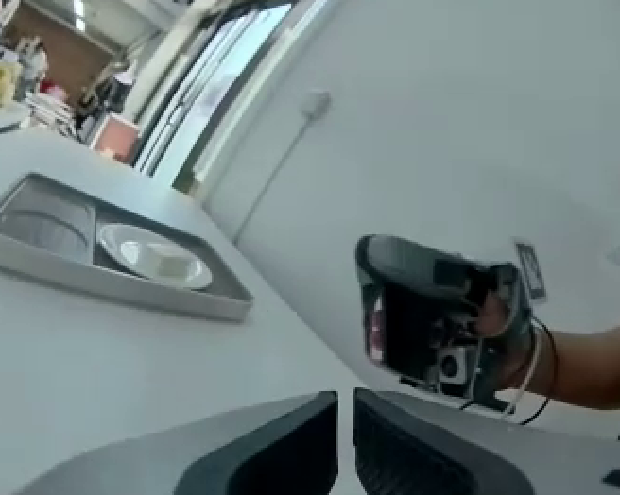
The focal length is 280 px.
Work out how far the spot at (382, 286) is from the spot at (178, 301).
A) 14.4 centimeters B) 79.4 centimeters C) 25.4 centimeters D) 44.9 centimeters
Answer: C
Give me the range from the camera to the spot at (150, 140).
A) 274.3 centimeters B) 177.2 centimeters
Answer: A
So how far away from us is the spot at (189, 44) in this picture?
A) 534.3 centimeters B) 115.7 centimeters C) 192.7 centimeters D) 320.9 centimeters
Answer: D
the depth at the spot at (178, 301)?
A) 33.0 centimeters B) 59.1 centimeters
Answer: A
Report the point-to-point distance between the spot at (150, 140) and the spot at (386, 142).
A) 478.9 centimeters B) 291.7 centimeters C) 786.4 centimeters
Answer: B
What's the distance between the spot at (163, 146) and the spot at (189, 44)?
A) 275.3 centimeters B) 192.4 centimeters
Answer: B
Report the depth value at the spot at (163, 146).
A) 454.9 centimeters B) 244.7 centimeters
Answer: B
